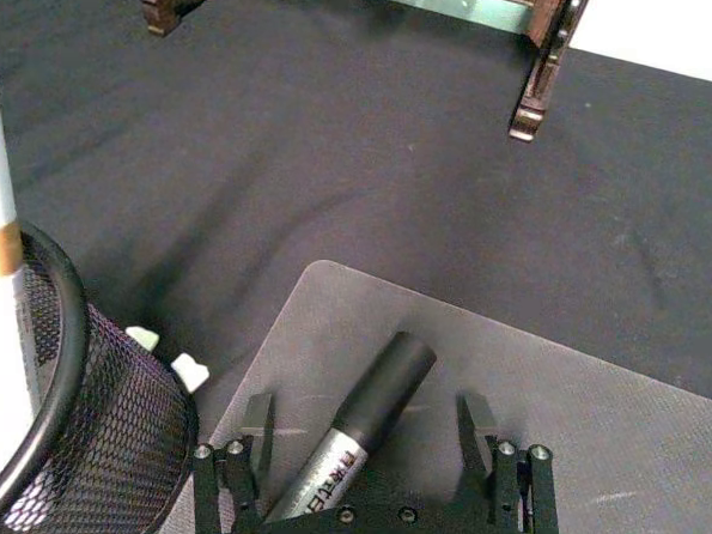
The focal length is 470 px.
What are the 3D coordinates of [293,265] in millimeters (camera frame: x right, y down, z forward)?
(-29, -1, 222)

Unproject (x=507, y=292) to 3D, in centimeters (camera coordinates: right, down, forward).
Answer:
(6.9, 1.2, 21.5)

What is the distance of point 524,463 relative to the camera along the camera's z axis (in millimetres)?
139

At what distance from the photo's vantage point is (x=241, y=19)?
0.324 metres

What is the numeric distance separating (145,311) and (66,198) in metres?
0.088

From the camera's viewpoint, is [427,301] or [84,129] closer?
[427,301]

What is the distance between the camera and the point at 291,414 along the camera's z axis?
0.606 feet

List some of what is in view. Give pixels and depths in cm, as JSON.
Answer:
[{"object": "marker", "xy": [390, 374], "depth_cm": 17.7}]

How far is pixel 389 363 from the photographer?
179 mm

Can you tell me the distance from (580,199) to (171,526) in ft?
0.767

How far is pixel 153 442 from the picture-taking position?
149 millimetres

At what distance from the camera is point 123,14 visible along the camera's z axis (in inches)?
12.85

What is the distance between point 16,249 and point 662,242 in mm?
258

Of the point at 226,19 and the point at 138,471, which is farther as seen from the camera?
the point at 226,19

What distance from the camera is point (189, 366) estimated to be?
195mm

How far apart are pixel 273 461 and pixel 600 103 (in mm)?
266

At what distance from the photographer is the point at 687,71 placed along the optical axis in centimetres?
29.1

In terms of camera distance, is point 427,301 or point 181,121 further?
point 181,121
